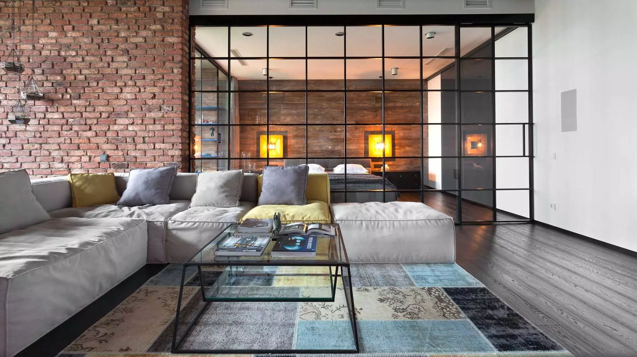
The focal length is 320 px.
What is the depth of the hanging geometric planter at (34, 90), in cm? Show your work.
Edges: (20, 94), (43, 94)
Physical size ≈ 27.2 cm
Size in the image = 43 - 20 = 23 px
Distance from the camera = focal length * physical size / size in the image = 320 * 27.2 / 23 = 378.4 cm
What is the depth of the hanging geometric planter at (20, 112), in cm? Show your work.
Edges: (18, 99), (18, 124)
Physical size ≈ 29.7 cm
Size in the image = 124 - 99 = 25 px
Distance from the camera = focal length * physical size / size in the image = 320 * 29.7 / 25 = 380.2 cm
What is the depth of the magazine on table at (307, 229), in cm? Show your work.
Edges: (281, 228), (335, 229)
Physical size ≈ 34.6 cm
Size in the image = sqrt((335 - 281)^2 + (229 - 228)^2) = 54 px
Distance from the camera = focal length * physical size / size in the image = 320 * 34.6 / 54 = 205.0 cm
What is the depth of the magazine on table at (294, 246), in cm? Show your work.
Edges: (273, 246), (316, 246)
Physical size ≈ 22.8 cm
Size in the image = 316 - 273 = 43 px
Distance from the camera = focal length * physical size / size in the image = 320 * 22.8 / 43 = 169.7 cm
